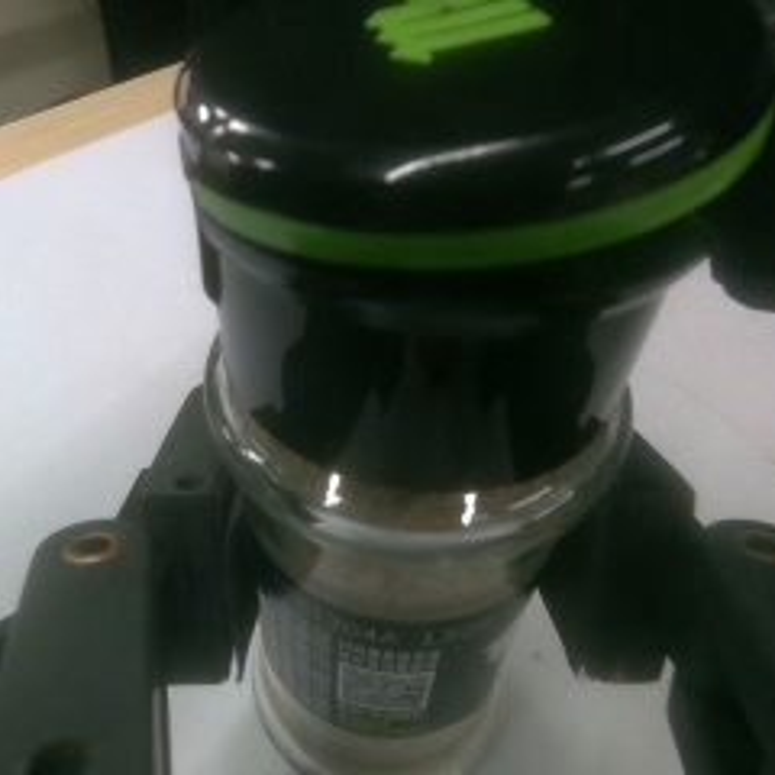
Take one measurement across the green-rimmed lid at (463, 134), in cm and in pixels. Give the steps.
Actual span ≈ 3.6 cm
Endpoints: (182, 134), (763, 134)
Span in pixels = 763 - 182 = 581 px
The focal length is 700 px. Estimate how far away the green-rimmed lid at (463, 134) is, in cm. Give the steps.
Depth = focal length * actual span / span in pixels = 700 * 3.6 / 581 = 4.3 cm
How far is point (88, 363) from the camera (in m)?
0.194
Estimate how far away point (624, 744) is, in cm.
11.8
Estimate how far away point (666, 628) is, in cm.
6.7
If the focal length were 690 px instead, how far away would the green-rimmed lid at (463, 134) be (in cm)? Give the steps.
Depth = focal length * actual span / span in pixels = 690 * 3.6 / 581 = 4.3 cm
